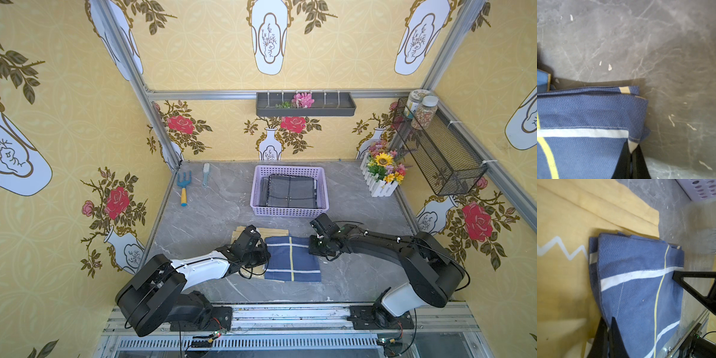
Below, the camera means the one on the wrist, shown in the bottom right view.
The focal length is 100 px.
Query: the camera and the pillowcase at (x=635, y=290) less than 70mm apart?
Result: No.
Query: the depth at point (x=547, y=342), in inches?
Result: 2.4in or so.
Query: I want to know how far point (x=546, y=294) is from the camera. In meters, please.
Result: Approximately 0.056m.
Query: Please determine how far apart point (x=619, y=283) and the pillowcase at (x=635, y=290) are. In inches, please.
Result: About 1.1in apart.
